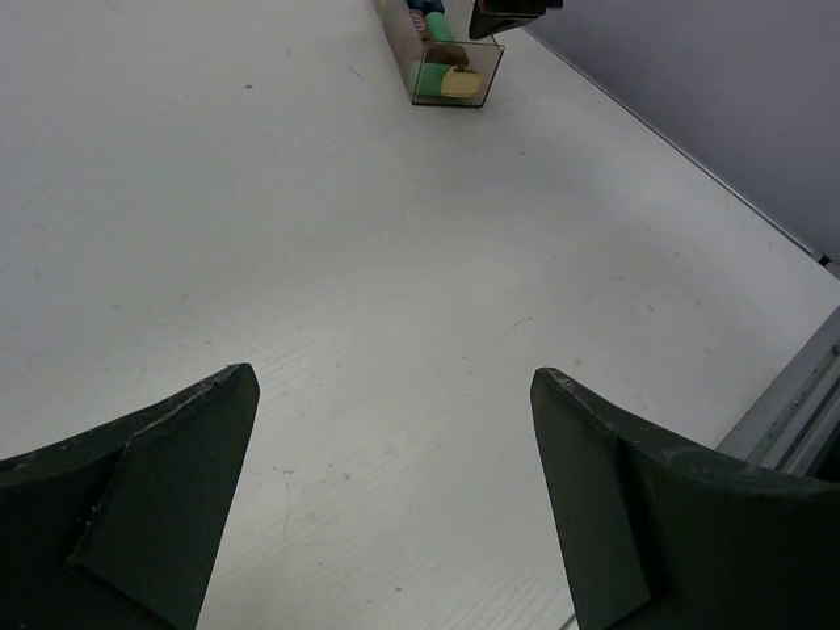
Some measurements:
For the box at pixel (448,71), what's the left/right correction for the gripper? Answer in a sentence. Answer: Measured sideways from the fingers, the position of the box at pixel (448,71) is 1.5 inches right.
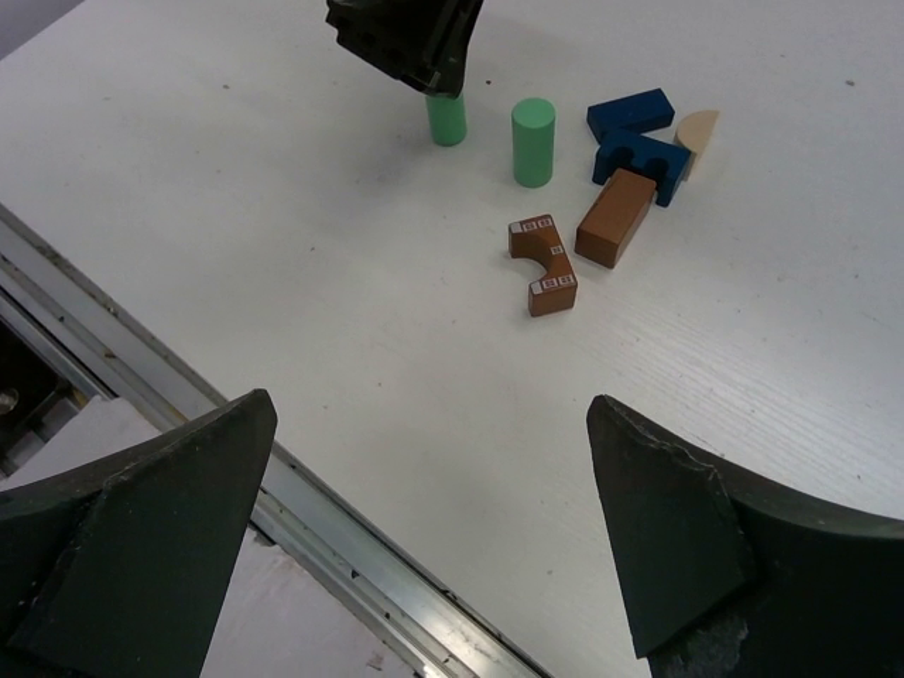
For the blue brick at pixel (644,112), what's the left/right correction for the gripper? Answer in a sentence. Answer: Measured sideways from the fingers, the position of the blue brick at pixel (644,112) is 6.0 inches right.
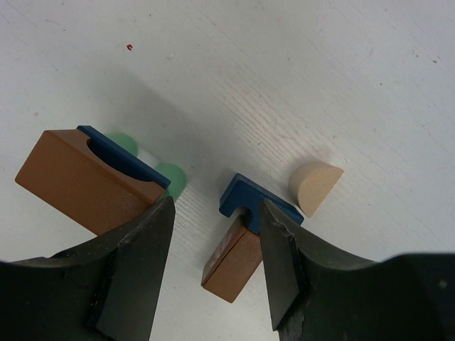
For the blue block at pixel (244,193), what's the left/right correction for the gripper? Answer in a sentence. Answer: Measured sideways from the fingers, the position of the blue block at pixel (244,193) is 0.7 inches right.
